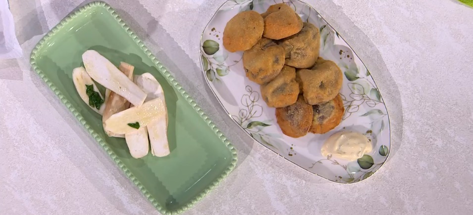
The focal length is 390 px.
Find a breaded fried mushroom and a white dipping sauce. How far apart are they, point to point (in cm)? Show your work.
Breaded fried mushroom: at (320, 82), depth: about 49.0 cm
White dipping sauce: at (346, 145), depth: about 51.7 cm
Gap across the image: about 9.1 cm
Depth gap = 51.7 - 49.0 = 2.7 cm
Total distance = sqrt(gap across the image^2 + depth gap^2) = sqrt(9.1^2 + 2.7^2) = 9.5 cm
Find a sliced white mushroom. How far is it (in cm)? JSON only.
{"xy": [159, 123], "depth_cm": 50.2}
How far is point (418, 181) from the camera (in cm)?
56.5
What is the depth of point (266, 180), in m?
0.556
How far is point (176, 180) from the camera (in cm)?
53.2
